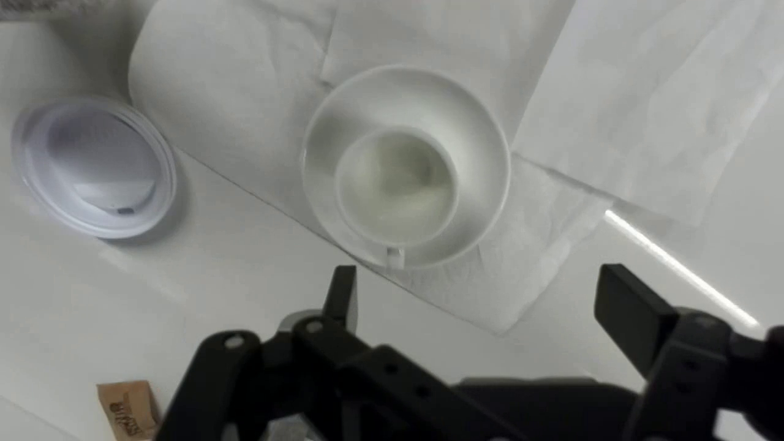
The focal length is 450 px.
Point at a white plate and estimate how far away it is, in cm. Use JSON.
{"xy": [395, 95], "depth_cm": 25.2}
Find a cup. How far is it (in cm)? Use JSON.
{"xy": [395, 175], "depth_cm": 27.2}
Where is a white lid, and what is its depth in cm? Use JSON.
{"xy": [94, 160], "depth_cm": 28.9}
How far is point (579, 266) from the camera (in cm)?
28.4
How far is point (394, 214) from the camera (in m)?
0.278
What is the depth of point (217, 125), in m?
0.278
